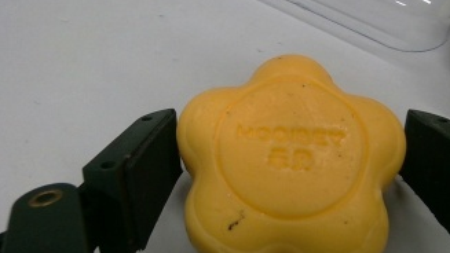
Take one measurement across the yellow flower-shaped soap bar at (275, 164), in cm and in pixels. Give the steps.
Real size ≈ 5.4 cm
Endpoints: (182, 157), (395, 174)
Apparent size = sqrt((395 - 182)^2 + (174 - 157)^2) = 214 px
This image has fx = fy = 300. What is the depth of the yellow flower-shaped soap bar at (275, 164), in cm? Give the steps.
Distance from the camera = focal length * real size / apparent size = 300 * 5.4 / 214 = 7.6 cm
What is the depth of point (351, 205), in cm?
6.8
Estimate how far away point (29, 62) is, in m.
0.132
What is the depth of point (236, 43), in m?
0.135
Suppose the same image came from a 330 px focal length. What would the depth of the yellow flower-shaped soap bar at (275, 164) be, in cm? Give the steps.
Distance from the camera = focal length * real size / apparent size = 330 * 5.4 / 214 = 8.3 cm
